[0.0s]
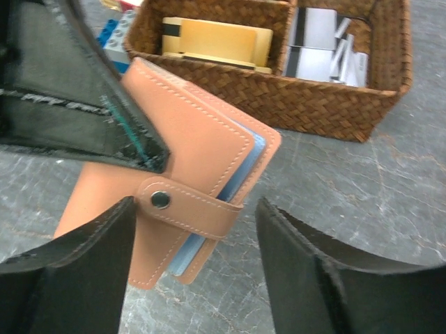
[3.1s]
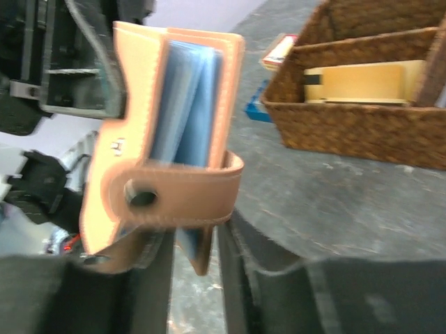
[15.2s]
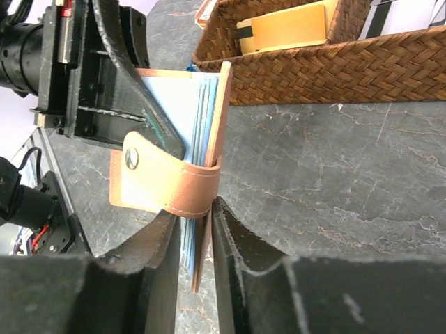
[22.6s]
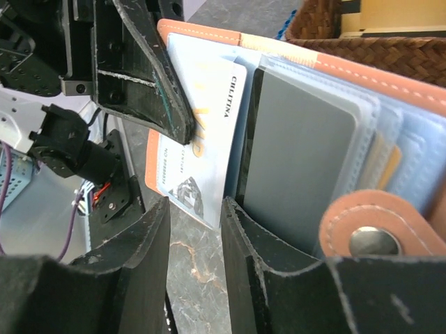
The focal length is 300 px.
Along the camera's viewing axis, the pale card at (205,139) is 14.6 cm out.
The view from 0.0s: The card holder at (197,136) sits 14.2 cm from the camera.
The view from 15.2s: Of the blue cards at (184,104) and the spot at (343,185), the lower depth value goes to the blue cards at (184,104).
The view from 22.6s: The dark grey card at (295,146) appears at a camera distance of 11.2 cm.
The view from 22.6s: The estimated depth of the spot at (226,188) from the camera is 14.4 cm.
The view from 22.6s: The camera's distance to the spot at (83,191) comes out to 54.8 cm.
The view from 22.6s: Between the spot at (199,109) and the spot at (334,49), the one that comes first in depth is the spot at (199,109).
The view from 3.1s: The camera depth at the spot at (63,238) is 51.2 cm.
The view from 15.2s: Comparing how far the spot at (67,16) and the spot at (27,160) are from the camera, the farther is the spot at (27,160).
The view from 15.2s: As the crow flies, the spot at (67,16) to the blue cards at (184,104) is 12.6 cm.
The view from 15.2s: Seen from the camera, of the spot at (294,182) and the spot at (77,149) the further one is the spot at (77,149).
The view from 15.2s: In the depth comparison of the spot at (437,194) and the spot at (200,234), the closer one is the spot at (200,234).
